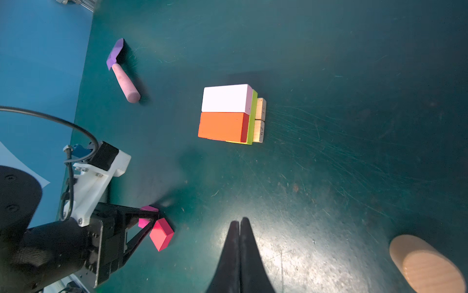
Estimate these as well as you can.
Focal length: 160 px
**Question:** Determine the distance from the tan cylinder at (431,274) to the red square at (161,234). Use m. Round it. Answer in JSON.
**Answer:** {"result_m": 0.29}

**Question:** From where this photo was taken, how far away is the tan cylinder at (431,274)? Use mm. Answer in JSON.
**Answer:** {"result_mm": 111}

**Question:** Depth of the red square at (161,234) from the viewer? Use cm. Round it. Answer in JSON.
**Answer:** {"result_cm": 25}

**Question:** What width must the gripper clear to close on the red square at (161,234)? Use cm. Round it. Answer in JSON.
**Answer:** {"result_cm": 3}

